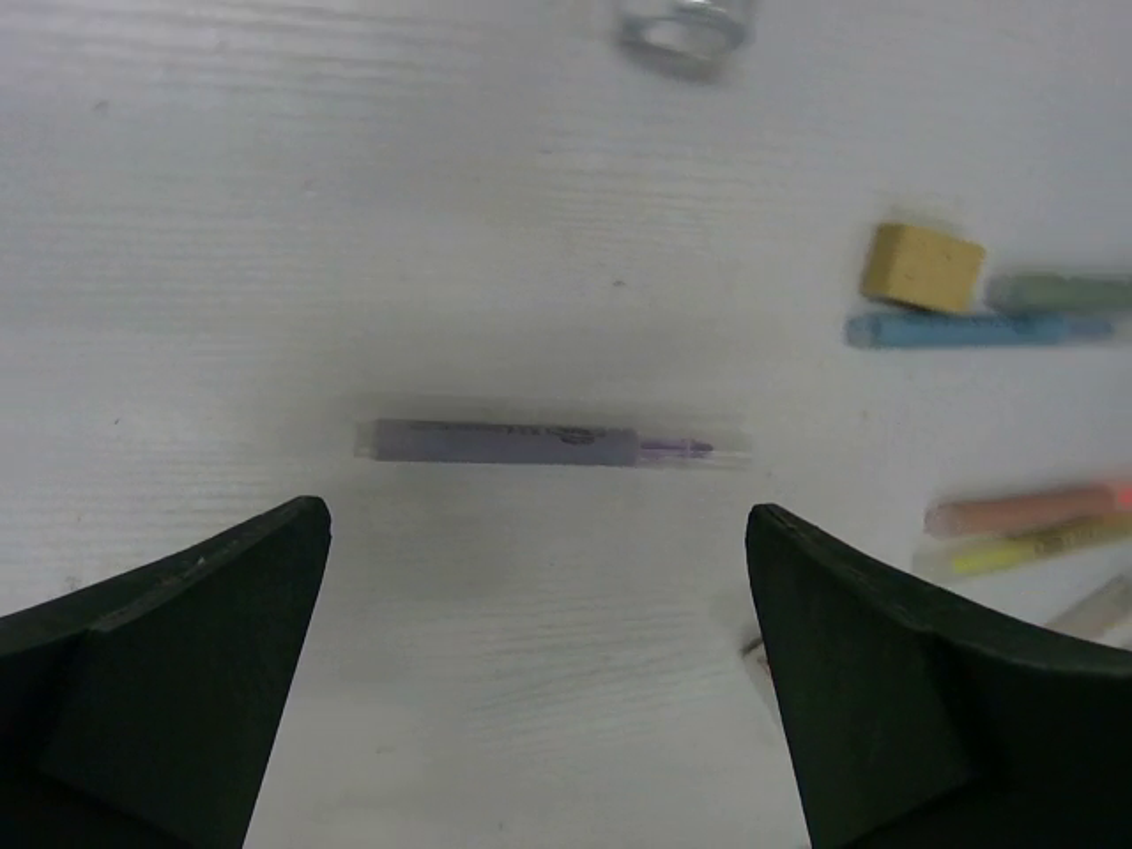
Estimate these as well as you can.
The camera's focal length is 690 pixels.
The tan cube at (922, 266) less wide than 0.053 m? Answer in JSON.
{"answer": true}

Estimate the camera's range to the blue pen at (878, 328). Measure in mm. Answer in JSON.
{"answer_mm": 214}

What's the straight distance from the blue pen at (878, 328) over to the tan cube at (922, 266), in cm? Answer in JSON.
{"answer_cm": 2.2}

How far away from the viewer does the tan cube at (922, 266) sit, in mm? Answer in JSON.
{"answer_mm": 206}

